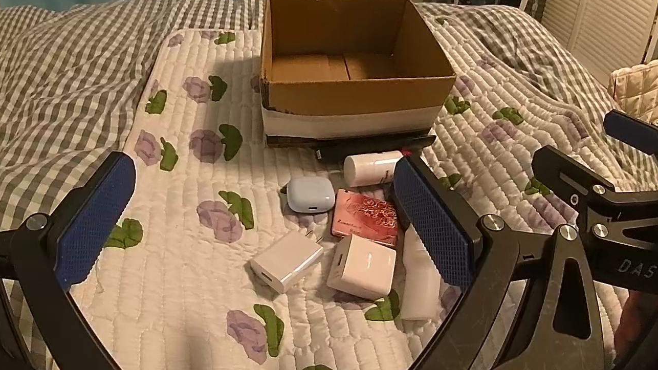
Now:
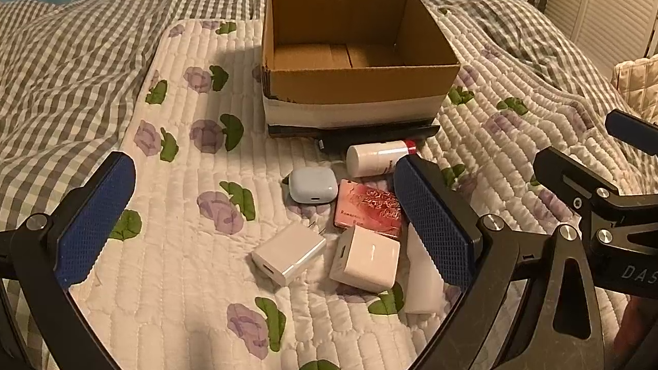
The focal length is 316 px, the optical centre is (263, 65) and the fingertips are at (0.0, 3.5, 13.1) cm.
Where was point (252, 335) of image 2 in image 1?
[251, 341]
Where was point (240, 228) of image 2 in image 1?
[239, 237]
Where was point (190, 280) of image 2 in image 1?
[190, 287]
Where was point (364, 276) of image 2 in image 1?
[361, 283]
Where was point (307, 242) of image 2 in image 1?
[304, 250]
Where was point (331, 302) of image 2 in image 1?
[329, 309]
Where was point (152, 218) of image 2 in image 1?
[152, 227]
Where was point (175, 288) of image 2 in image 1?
[175, 295]
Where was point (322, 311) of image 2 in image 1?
[320, 318]
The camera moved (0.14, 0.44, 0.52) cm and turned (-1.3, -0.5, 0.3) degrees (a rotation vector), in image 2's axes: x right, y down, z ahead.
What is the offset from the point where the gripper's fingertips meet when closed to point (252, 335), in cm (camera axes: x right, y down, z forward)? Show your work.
In image 1: (251, 341)
Lens distortion: too large to triangulate
Depth by eye ≈ 15.7 cm
Right of the camera ≈ -0.8 cm
Down from the camera ≈ 18.5 cm
From the fingertips = (right, down, depth) - fingertips = (-0.8, 18.5, 15.7) - (0.0, 3.5, 13.1) = (-0.8, 15.0, 2.6) cm
Between the fingers? no
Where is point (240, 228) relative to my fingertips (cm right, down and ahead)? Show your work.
In image 1: (239, 237)
Lens distortion: too large to triangulate
Depth by eye ≈ 25.0 cm
Right of the camera ≈ -2.0 cm
Down from the camera ≈ 14.2 cm
From the fingertips = (right, down, depth) - fingertips = (-2.0, 14.2, 25.0) - (0.0, 3.5, 13.1) = (-2.0, 10.7, 11.9) cm
Between the fingers? no
